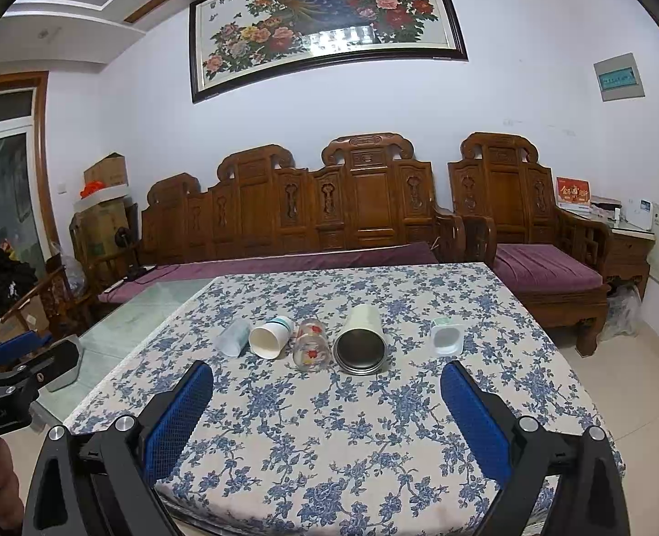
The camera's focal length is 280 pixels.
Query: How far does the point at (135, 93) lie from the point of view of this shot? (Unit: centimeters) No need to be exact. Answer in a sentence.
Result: The estimated depth of the point at (135, 93) from the camera is 162cm.
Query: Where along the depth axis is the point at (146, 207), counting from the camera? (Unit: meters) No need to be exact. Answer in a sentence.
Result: The range from the camera to the point at (146, 207) is 1.94m.
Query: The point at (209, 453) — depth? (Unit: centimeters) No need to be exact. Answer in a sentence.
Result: The distance from the camera to the point at (209, 453) is 31cm.
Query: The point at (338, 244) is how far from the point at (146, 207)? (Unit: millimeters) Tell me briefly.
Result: Straight-line distance, the point at (146, 207) to the point at (338, 244): 1639mm.
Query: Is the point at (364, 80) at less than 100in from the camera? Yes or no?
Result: Yes.
